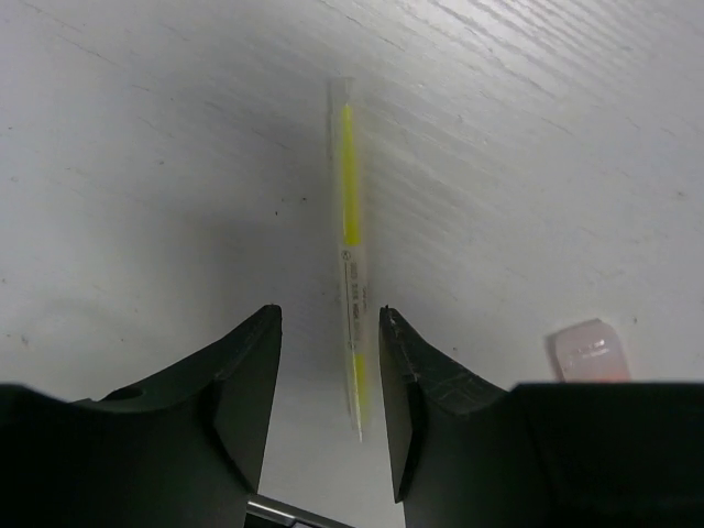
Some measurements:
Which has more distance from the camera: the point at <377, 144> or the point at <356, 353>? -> the point at <356, 353>
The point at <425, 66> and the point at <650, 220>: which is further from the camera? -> the point at <650, 220>
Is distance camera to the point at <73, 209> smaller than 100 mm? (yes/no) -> no
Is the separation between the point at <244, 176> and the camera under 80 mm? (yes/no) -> no
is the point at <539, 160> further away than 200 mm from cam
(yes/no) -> no
